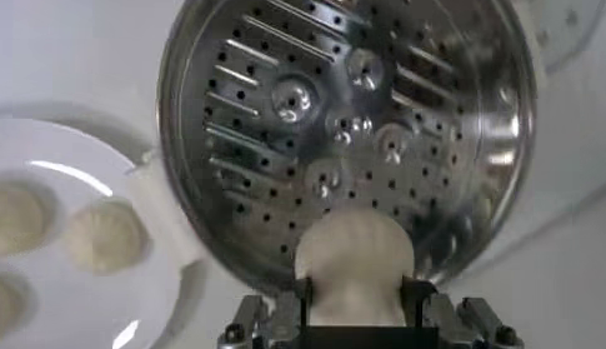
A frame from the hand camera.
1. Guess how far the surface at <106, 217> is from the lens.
18.0 inches
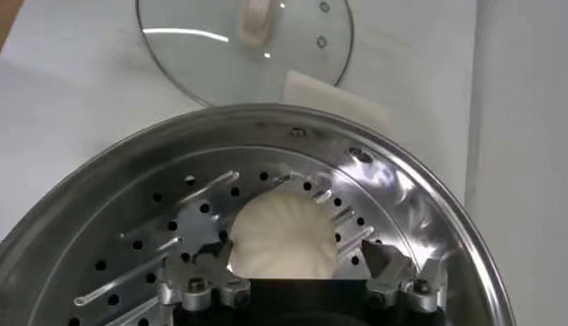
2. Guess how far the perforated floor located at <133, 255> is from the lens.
9.3 inches
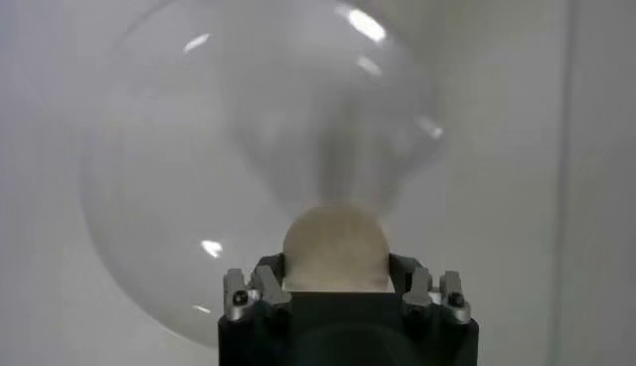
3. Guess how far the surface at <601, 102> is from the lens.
12.8 inches
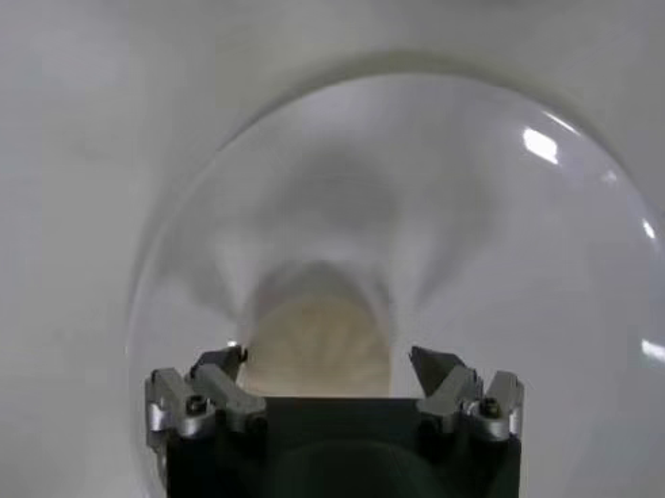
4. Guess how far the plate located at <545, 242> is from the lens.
10.3 inches
